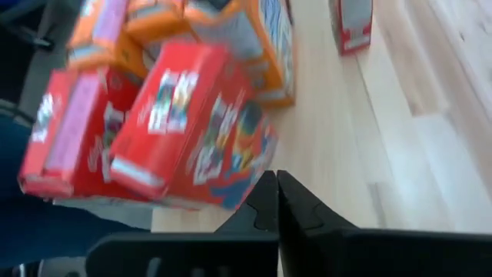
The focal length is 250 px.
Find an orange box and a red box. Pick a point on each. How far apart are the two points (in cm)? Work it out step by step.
Orange box: pixel (101, 45), depth ≈ 15.0 cm
Red box: pixel (88, 99), depth ≈ 13.9 cm
Gap across the image ≈ 3.4 cm
Depth gap = 15.0 - 13.9 = 1.1 cm
Distance = √(gap across the image² + depth gap²) = √(3.4² + 1.1²) = 3.6 cm
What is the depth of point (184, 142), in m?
0.107
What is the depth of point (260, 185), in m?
0.089
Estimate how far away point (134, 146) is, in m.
0.109
